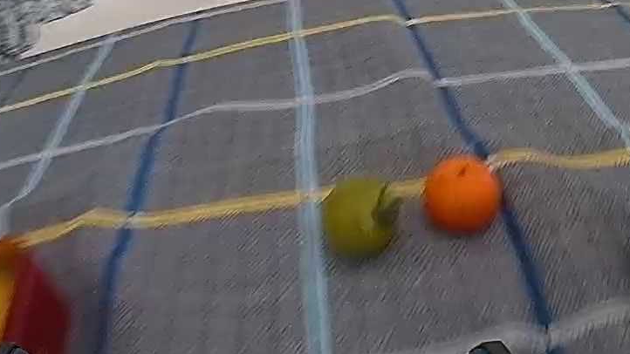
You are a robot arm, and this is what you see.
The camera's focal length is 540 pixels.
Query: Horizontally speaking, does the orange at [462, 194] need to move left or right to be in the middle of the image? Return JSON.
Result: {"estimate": "left"}
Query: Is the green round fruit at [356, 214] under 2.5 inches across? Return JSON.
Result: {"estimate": true}
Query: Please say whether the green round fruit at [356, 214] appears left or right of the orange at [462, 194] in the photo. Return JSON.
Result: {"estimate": "left"}
